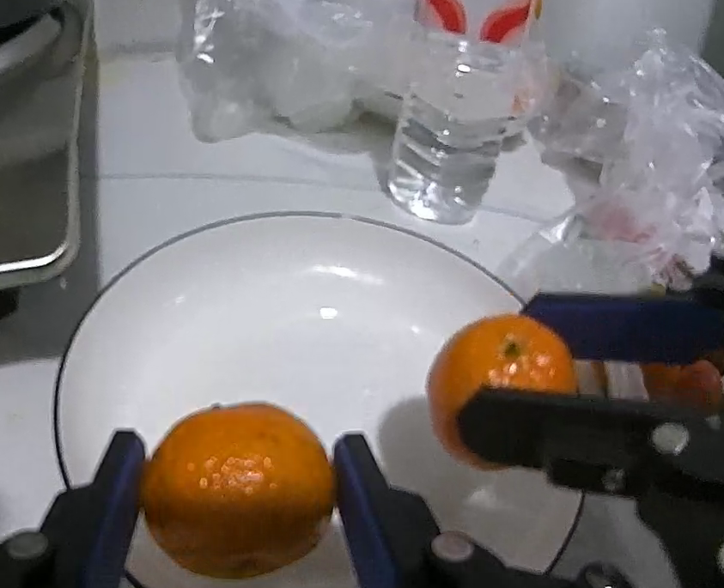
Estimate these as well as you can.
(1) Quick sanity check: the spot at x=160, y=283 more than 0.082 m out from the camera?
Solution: Yes
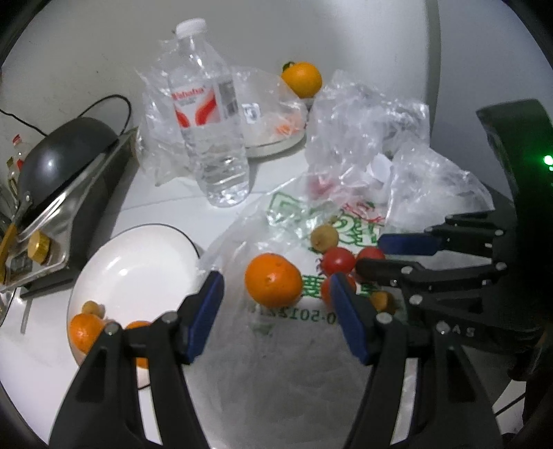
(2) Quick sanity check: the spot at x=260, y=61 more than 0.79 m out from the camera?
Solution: No
